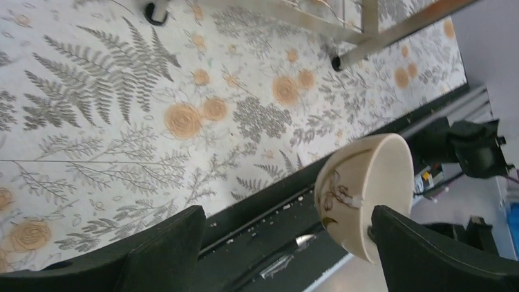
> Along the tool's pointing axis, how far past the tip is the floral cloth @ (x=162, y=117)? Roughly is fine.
17 centimeters
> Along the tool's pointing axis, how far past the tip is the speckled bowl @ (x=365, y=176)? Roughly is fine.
6 centimeters
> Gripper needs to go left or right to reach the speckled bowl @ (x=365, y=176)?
right
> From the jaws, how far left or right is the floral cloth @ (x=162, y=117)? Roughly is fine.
14 centimeters left
